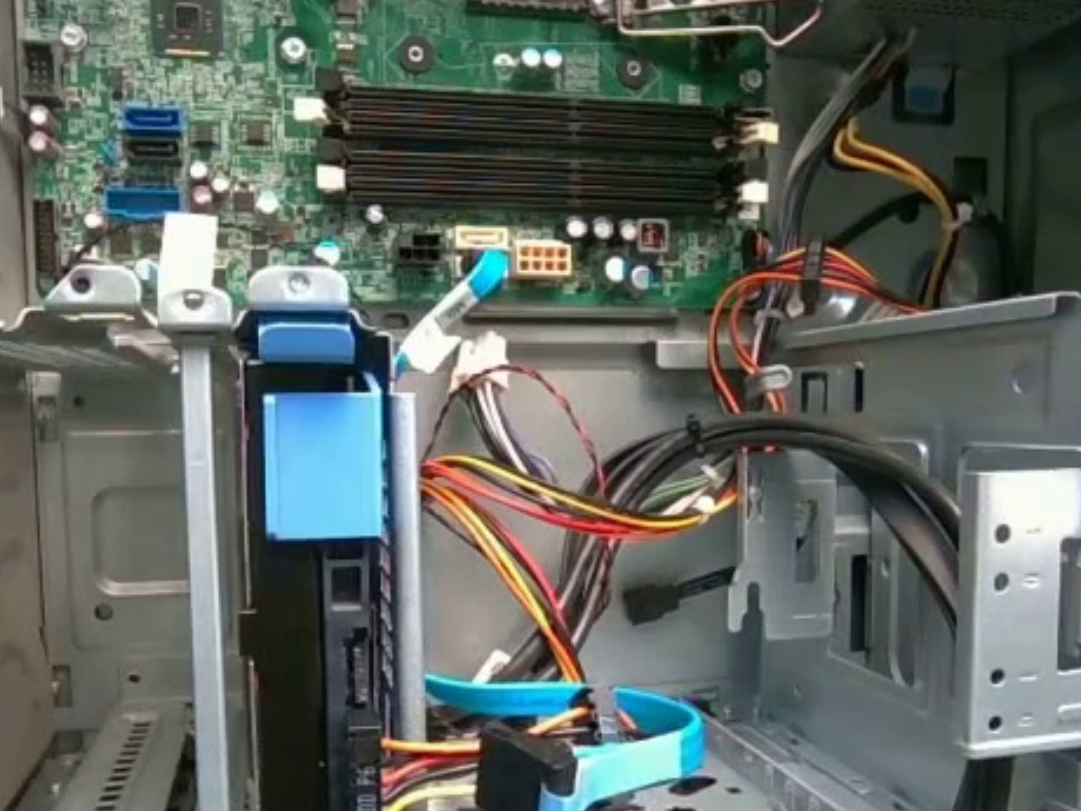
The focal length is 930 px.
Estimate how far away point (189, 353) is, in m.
0.162
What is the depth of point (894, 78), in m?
0.340
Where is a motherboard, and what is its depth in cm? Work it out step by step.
Position in the image: (391, 95)
Edge pixels: (24, 110), (755, 110)
Span in pixels = 755 - 24 = 731 px
Physical span ≈ 23.1 cm
Distance = focal length × physical span / span in pixels = 930 × 23.1 / 731 = 29.4 cm
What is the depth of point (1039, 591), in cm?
19.2
